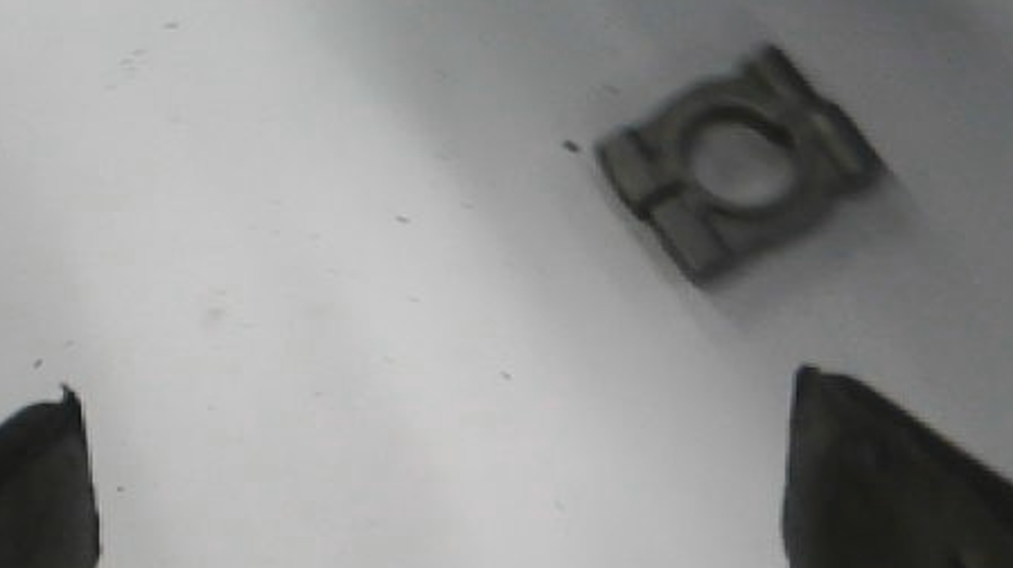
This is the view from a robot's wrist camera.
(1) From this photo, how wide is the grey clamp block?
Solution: 5.3 cm.
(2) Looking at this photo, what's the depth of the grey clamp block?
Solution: 26.2 cm.
